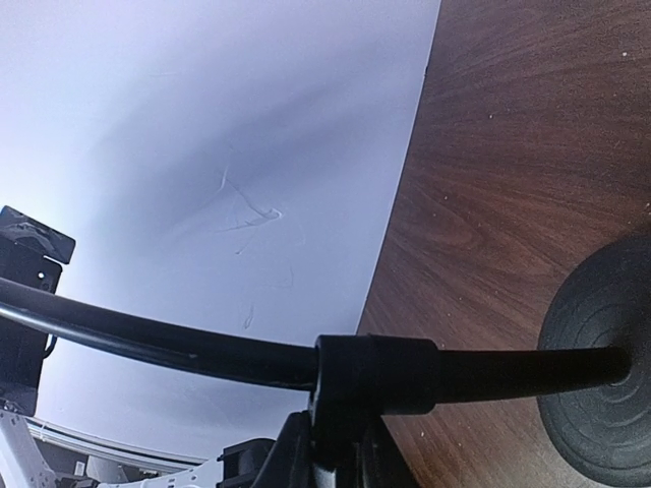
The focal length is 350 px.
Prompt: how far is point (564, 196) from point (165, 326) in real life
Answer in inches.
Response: 8.3

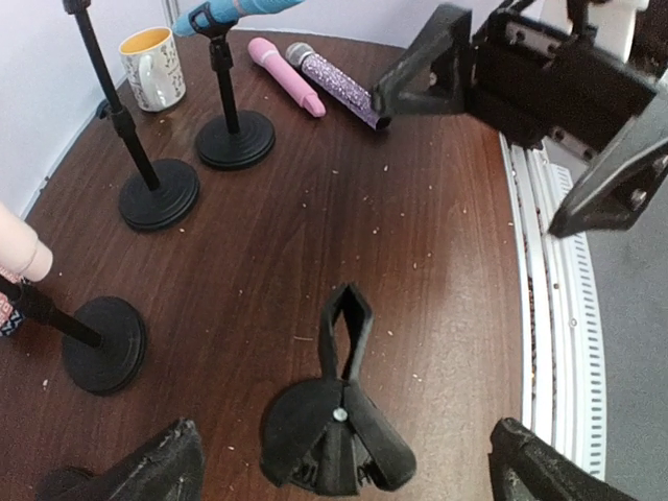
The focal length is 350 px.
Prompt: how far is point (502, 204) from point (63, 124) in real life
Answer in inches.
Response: 28.4

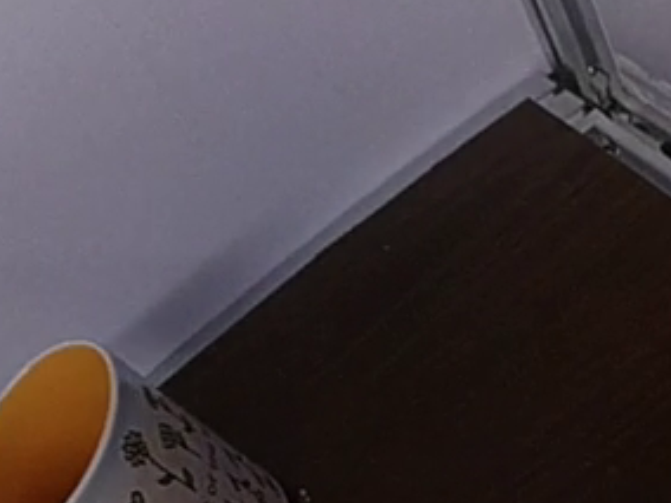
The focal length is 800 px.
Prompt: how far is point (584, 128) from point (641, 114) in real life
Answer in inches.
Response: 1.6

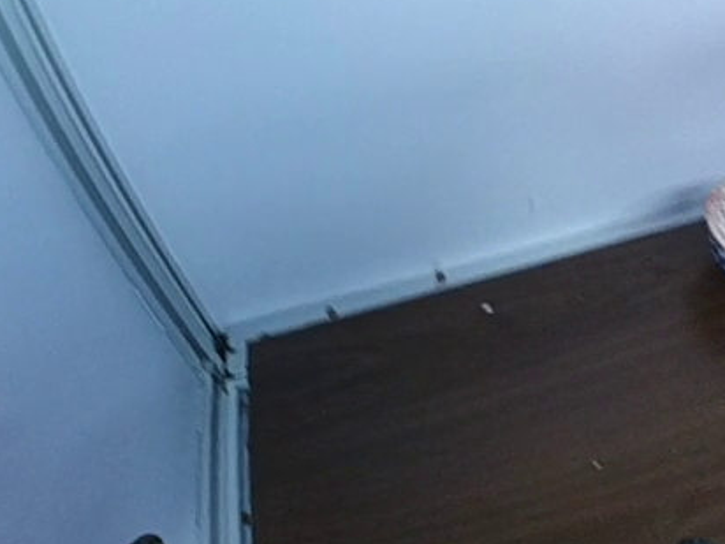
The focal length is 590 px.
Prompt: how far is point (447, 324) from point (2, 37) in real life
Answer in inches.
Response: 15.0

